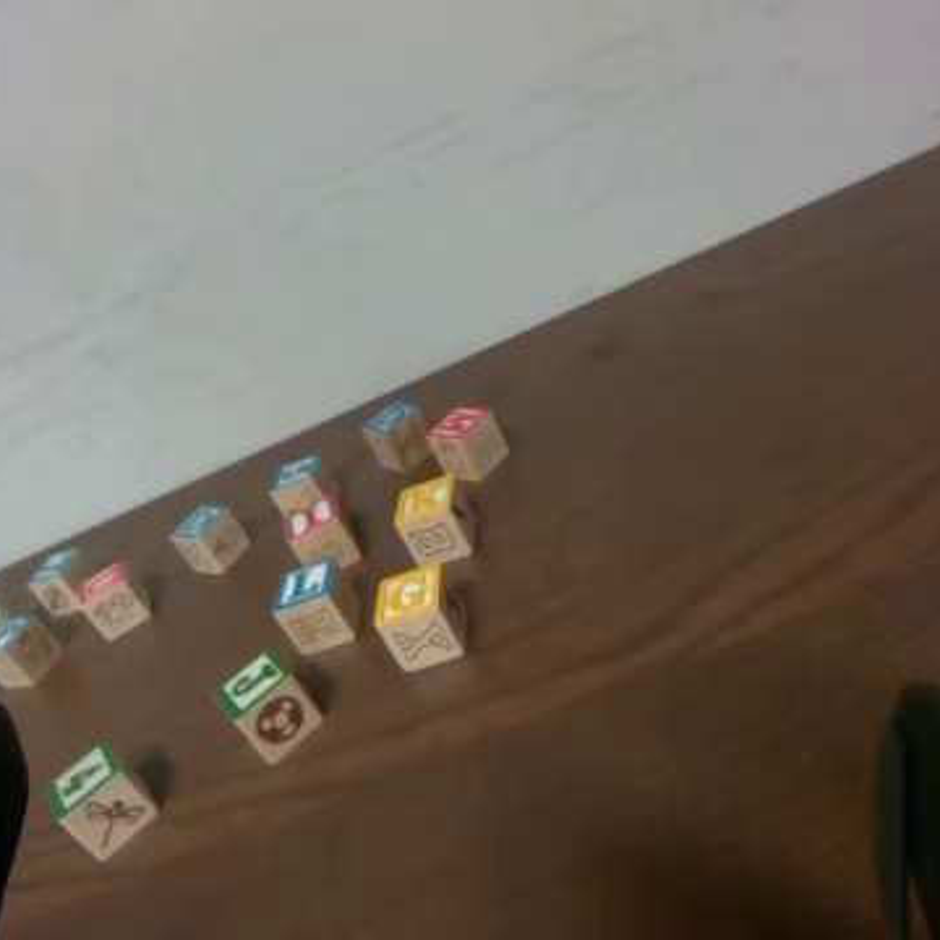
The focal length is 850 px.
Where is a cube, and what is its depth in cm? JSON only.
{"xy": [100, 800], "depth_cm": 34.9}
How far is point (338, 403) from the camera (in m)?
0.633
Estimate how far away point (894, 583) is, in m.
0.301
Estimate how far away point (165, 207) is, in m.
0.556
